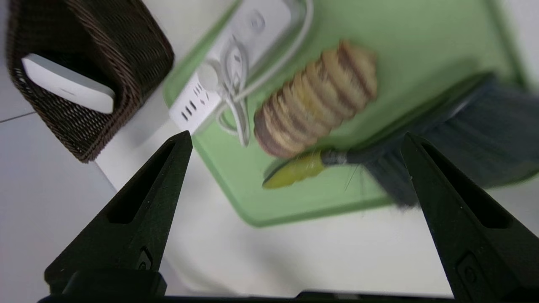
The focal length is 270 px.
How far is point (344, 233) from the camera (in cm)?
36.0
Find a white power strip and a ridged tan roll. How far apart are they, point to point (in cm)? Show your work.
White power strip: at (264, 19), depth ≈ 25.1 cm
Ridged tan roll: at (330, 91), depth ≈ 23.7 cm
Offset across the image ≈ 9.0 cm
Depth offset = 25.1 - 23.7 = 1.4 cm
Distance = √(offset across the image² + depth offset²) = √(9.0² + 1.4²) = 9.1 cm
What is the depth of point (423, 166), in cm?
9.7
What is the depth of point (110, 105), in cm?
46.7
